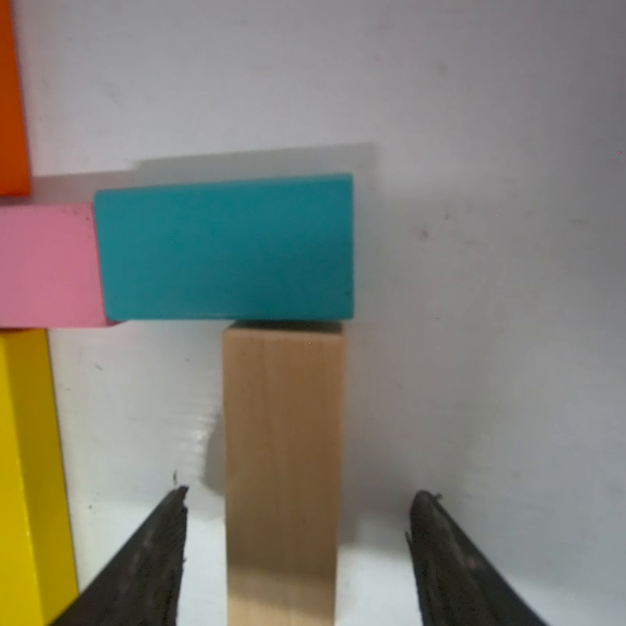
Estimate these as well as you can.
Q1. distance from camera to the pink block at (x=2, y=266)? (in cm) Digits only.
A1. 9

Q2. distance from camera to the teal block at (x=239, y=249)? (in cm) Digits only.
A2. 8

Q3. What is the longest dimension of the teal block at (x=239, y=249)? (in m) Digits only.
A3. 0.06

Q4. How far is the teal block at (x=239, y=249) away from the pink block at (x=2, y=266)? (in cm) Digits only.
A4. 6

